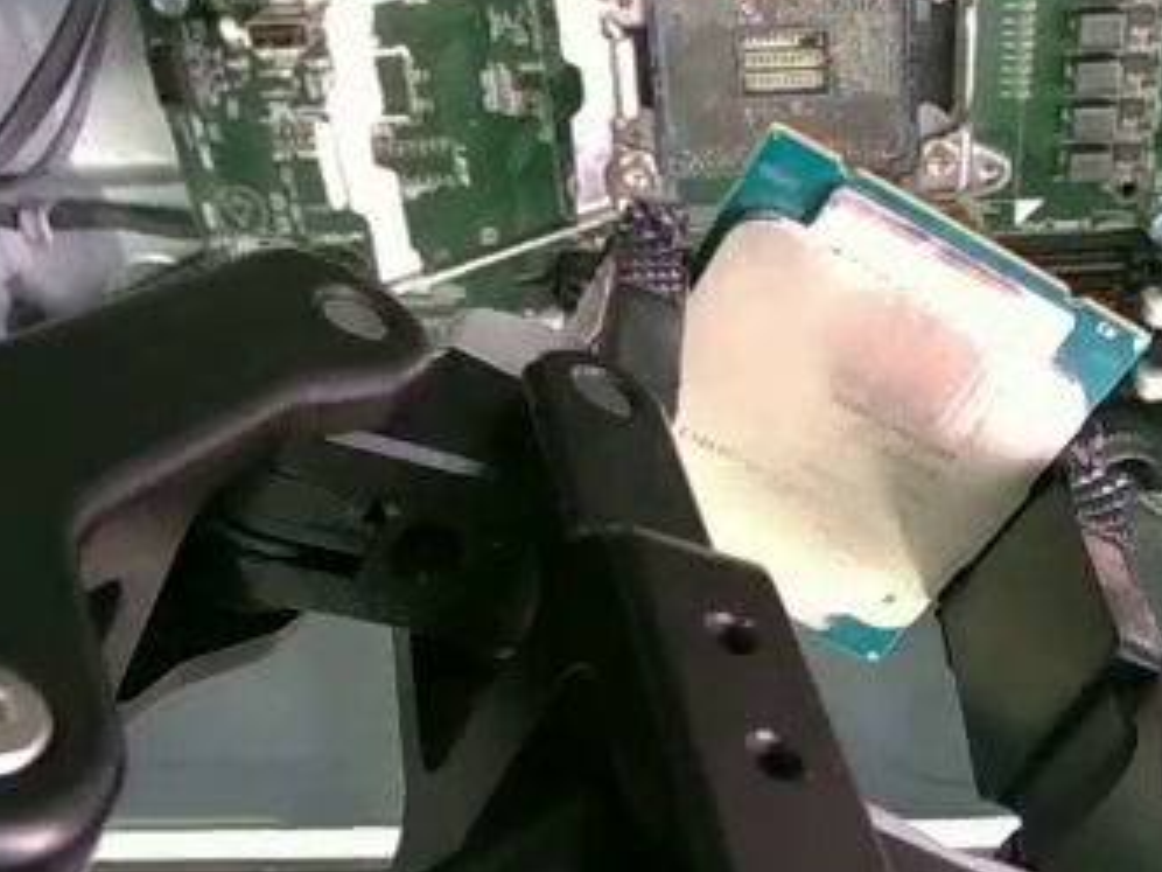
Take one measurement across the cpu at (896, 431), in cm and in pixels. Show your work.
True span ~ 4.3 cm
Opposite edges: (684, 306), (1021, 505)
Apparent span = sqrt((1021 - 684)**2 + (505 - 306)**2) = 391 px
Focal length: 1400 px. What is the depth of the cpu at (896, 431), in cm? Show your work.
Depth = focal length * true span / apparent span = 1400 * 4.3 / 391 = 15.4 cm
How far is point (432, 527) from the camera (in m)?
0.104
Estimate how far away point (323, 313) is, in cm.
10.1
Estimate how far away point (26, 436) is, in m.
0.077
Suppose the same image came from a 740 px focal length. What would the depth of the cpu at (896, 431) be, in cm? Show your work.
Depth = focal length * true span / apparent span = 740 * 4.3 / 391 = 8.1 cm
